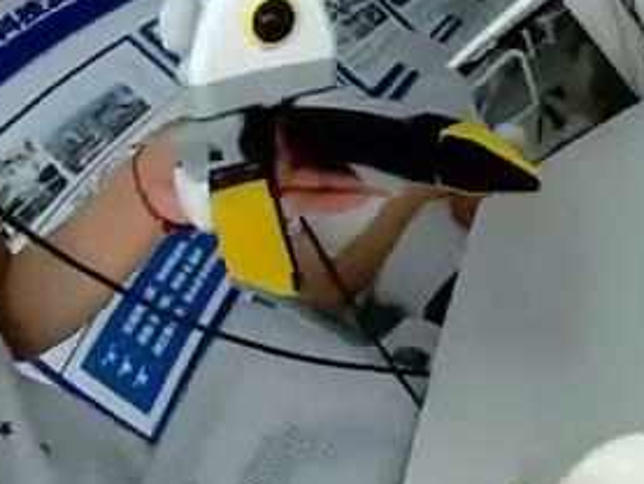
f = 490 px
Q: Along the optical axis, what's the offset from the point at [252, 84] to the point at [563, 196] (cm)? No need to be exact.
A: 13
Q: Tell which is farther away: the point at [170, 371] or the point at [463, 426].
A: point at [170, 371]
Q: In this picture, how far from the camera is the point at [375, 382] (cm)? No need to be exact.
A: 36
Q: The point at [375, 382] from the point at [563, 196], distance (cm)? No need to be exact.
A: 21
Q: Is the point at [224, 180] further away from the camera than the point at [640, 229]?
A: No
